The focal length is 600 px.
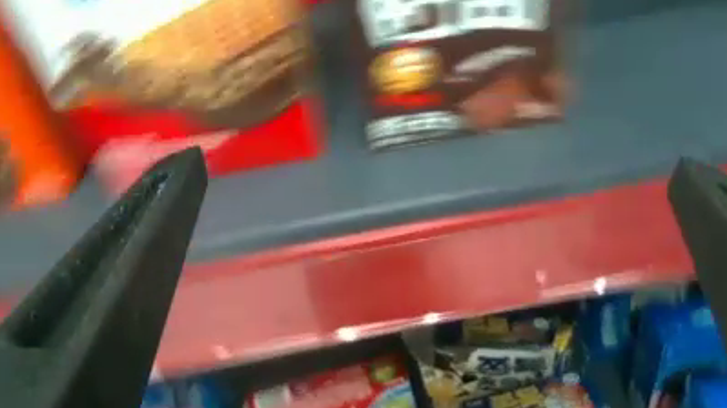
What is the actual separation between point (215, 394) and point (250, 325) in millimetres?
390

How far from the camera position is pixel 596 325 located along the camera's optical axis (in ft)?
1.885

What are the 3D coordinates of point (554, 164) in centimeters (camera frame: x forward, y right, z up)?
(24.8, 8.1, 1.7)

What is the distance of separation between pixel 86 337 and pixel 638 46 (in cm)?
31.5

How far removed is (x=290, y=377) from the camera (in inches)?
23.44

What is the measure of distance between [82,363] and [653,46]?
0.320 m

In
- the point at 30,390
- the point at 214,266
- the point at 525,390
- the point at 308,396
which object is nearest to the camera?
the point at 30,390

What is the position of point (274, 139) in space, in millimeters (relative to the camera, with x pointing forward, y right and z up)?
(266, -39, 29)

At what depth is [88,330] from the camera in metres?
0.083

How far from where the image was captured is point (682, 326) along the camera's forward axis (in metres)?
0.514

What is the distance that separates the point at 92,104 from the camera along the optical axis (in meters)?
0.248

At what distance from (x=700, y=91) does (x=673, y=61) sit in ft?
0.105

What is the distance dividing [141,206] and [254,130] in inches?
6.14

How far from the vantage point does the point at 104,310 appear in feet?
0.282

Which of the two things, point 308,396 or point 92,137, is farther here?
point 308,396

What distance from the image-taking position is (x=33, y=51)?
232mm

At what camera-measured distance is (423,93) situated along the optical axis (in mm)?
251

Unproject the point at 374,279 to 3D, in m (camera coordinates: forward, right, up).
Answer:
(0.240, 0.005, -0.030)

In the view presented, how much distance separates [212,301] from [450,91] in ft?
0.427

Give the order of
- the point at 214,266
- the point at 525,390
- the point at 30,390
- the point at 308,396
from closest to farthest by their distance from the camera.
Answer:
1. the point at 30,390
2. the point at 214,266
3. the point at 525,390
4. the point at 308,396

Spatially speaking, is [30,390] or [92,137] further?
[92,137]

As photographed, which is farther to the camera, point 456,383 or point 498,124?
point 456,383

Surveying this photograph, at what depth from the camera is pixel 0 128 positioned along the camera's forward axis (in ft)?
0.851
